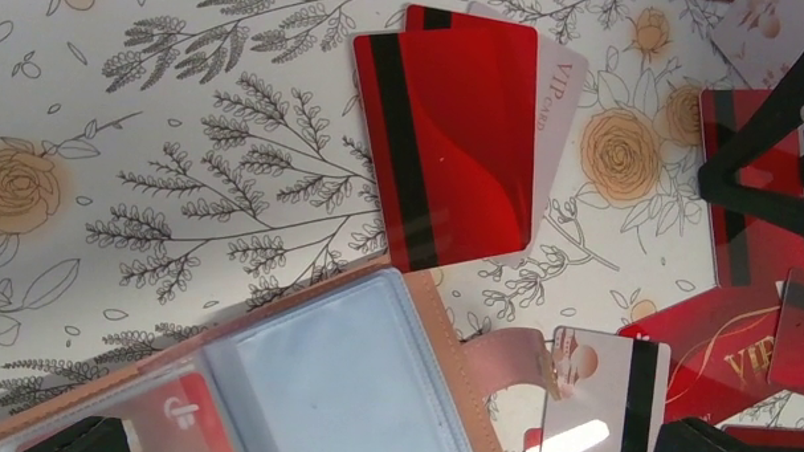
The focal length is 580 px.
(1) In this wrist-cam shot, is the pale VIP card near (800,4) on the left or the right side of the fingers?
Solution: right
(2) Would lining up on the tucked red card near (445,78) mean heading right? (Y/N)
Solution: Y
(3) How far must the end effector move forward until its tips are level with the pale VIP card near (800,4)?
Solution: 21.6 cm
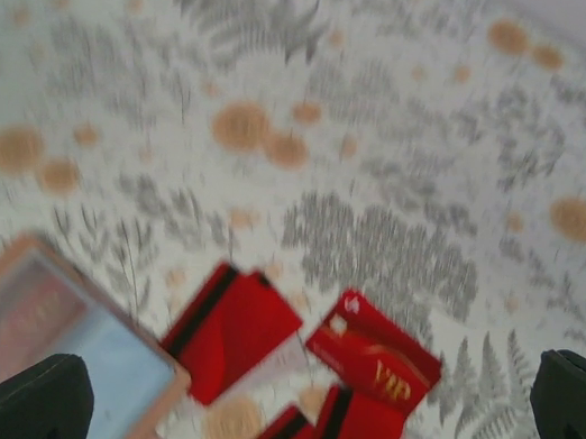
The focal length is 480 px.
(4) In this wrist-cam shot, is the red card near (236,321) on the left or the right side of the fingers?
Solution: left
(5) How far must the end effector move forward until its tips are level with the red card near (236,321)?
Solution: 19.3 cm
